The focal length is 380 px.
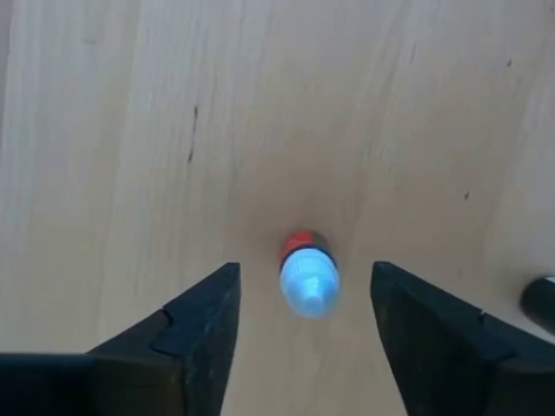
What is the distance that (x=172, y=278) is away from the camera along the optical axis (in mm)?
139

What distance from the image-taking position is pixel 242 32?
13.1 cm

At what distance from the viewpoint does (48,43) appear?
132 millimetres

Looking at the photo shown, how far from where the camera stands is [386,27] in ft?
0.43

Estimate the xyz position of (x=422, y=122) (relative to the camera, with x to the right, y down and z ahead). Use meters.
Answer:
(0.050, -0.030, 0.134)

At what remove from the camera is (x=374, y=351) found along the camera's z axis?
0.14 metres

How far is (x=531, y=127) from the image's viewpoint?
0.13 meters

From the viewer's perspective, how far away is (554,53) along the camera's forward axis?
0.432ft

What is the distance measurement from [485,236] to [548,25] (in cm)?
7.4

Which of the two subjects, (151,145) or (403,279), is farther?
(151,145)

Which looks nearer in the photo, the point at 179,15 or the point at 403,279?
the point at 403,279

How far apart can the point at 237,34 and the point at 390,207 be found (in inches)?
3.19

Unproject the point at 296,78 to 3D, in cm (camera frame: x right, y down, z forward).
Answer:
(0.6, -4.5, 13.3)

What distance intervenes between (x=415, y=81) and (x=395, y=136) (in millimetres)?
20

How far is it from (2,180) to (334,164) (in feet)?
0.40

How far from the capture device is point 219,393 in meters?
0.08

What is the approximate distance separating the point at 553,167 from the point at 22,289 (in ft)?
0.66

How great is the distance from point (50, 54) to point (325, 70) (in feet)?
0.32

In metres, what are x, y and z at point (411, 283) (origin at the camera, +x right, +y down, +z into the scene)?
(0.031, 0.018, 0.089)

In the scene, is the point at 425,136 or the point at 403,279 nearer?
the point at 403,279

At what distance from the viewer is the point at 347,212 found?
137 mm
